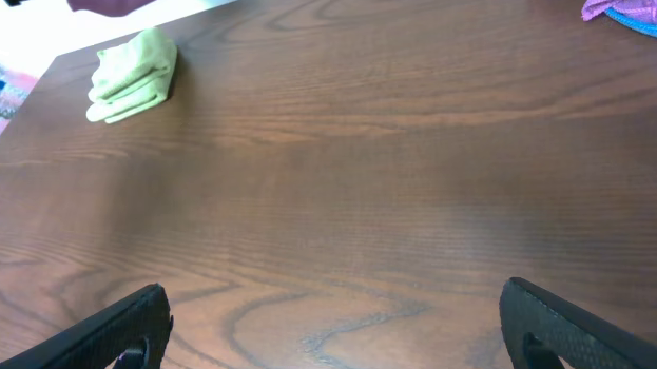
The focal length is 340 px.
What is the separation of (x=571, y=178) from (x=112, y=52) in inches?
28.63

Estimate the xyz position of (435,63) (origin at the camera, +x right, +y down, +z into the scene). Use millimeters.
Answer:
(125, -142, 400)

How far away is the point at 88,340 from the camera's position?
6.8 cm

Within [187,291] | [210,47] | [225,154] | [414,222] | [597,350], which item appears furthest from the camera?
[210,47]

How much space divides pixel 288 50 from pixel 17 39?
2.852ft

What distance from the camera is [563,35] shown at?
0.352m

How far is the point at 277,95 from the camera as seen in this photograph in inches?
18.95

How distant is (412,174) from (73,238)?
50.8 centimetres

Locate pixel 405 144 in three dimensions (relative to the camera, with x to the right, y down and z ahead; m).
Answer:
(0.082, -0.042, 0.365)

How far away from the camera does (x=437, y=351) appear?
0.269 m

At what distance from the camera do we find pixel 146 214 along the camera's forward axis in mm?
473

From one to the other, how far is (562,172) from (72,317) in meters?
0.581

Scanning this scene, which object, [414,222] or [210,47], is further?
[210,47]

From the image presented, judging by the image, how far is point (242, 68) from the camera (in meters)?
0.545

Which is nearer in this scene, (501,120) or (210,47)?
(501,120)

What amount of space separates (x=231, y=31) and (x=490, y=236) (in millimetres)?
550

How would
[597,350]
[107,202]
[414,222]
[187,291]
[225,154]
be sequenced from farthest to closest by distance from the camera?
[107,202] → [225,154] → [187,291] → [414,222] → [597,350]

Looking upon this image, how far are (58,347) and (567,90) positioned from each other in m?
0.400

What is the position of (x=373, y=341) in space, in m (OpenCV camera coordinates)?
(0.038, 0.133, 0.290)

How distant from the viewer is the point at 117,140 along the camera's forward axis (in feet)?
1.930

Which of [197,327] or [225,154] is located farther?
[225,154]

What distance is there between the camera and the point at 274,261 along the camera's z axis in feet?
1.185

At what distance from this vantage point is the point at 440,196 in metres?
0.325
